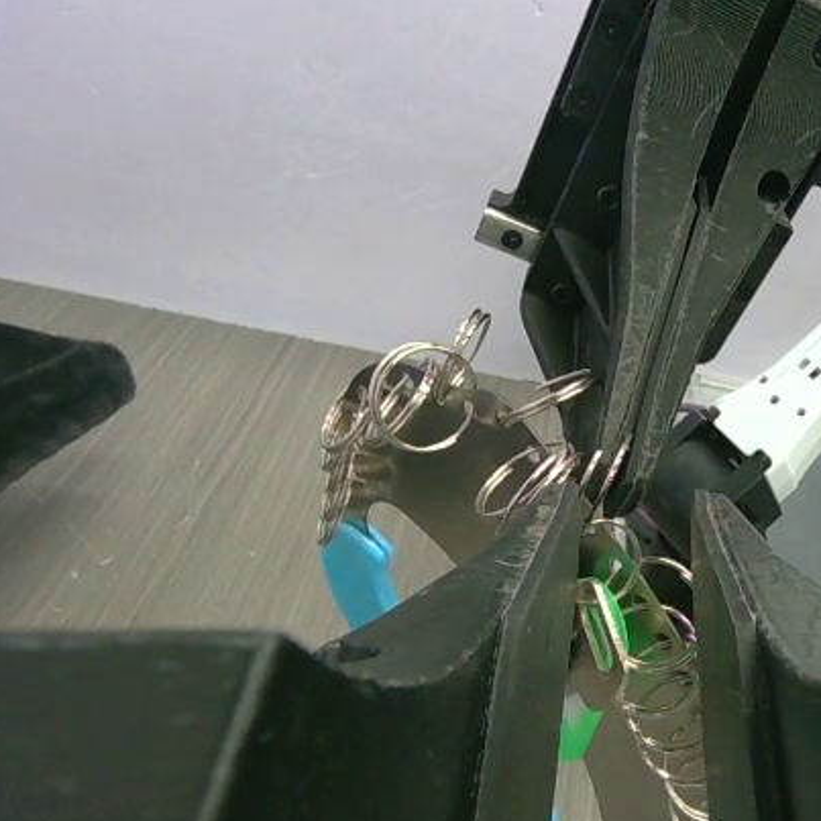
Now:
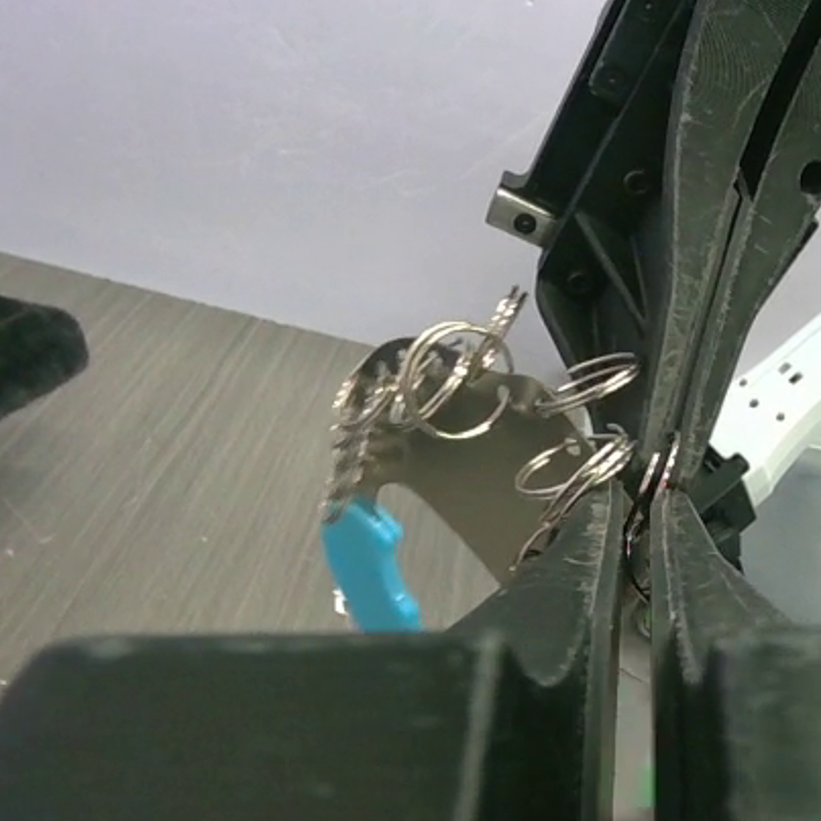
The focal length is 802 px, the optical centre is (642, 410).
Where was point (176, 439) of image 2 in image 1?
[223, 458]
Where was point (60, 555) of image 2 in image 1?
[120, 574]
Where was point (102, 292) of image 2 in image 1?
[151, 321]
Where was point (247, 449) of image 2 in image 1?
[290, 465]
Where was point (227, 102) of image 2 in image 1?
[255, 132]
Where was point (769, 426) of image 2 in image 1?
[790, 422]
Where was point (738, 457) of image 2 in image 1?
[760, 453]
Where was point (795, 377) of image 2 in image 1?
[815, 373]
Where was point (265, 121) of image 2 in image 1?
[292, 147]
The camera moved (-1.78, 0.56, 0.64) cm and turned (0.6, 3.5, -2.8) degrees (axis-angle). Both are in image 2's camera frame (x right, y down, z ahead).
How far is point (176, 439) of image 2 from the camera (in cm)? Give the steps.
Match in image 1: (223, 458)
Lens distortion: small
Corrected for the turn = (223, 458) rotated by (-0.6, -3.5, 2.8) degrees = (156, 446)
Disparity in x = 156 - 176 = -20 px
Pixels from centre = 156 - 642 = -486 px
Depth = (focal length × move right - pixels from centre × move ahead) / disparity = (802 × (-1.78) - (-486) × 0.64) / (-20) = (-1427.56 - (-311.04)) / (-20) = -1116.52 / (-20) = 55.8 cm
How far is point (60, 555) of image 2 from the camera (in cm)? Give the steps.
Match in image 1: (120, 574)
Lens distortion: too large to triangulate
Depth by eye ≈ 45.8 cm
